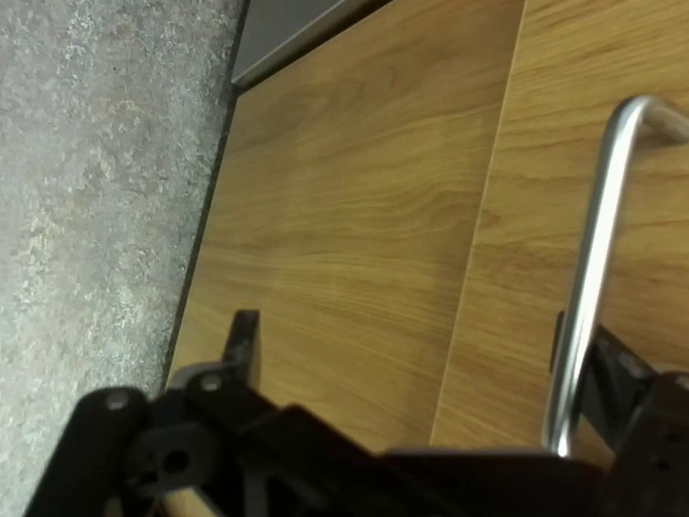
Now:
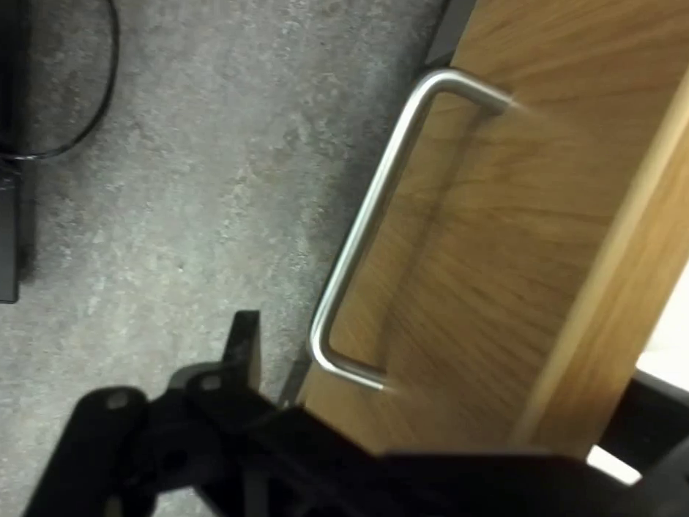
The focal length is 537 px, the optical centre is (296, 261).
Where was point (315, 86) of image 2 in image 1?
[114, 116]
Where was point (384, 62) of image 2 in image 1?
[187, 86]
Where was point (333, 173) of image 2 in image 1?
[149, 210]
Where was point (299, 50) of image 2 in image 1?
[88, 77]
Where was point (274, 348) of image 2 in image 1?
hidden
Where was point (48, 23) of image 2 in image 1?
out of view
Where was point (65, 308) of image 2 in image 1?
out of view
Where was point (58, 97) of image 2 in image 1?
out of view
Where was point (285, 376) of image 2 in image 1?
hidden
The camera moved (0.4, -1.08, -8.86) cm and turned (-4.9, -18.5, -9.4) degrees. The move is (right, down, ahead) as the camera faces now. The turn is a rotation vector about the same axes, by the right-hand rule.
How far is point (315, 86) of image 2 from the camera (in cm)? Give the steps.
Same point in image 1: (114, 116)
Lens distortion: small
With the camera's turn undone = (114, 116) rotated by (4.9, 18.5, 9.4) degrees = (320, 60)
Shift in y = 60 - 86 = -26 px
Pixels from centre = 60 - 261 = -201 px
Depth = (focal length × move down - pixels from centre × move ahead) / shift = (537 × (-1.08) - (-201) × (-8.86)) / (-26) = (-579.96 - 1780.86) / (-26) = -2360.82 / (-26) = 90.8 cm
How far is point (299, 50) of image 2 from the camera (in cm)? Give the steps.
Same point in image 1: (88, 77)
Lens distortion: small
With the camera's turn undone = (88, 77) rotated by (4.9, 18.5, 9.4) degrees = (301, 20)
Shift in y = 20 - 50 = -30 px
Pixels from centre = 20 - 261 = -241 px
Depth = (focal length × move down - pixels from centre × move ahead) / shift = (537 × (-1.08) - (-241) × (-8.86)) / (-30) = (-579.96 - 2135.26) / (-30) = -2715.22 / (-30) = 90.5 cm
